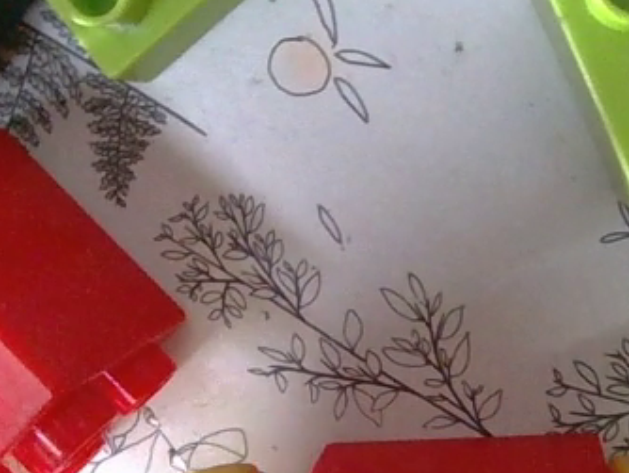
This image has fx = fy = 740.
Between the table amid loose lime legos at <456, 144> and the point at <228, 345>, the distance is 43 mm.
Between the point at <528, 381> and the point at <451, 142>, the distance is 34 mm.
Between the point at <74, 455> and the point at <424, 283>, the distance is 48 mm.
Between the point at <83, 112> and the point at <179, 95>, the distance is 14 mm.
